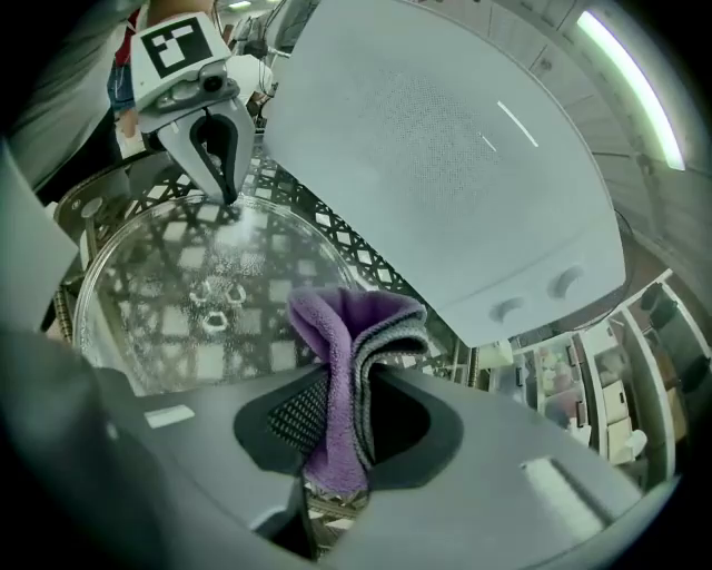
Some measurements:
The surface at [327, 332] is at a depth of 9.7 centimeters.
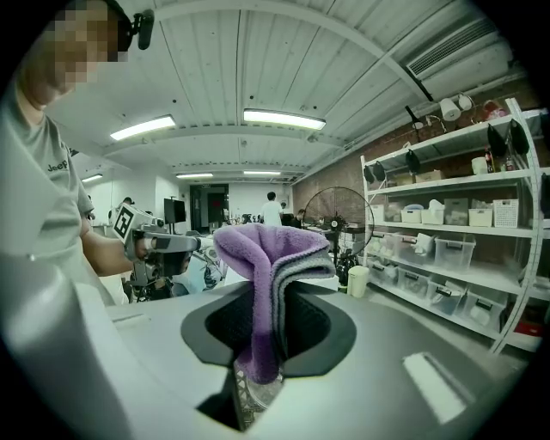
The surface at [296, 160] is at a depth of 385.5 centimeters.
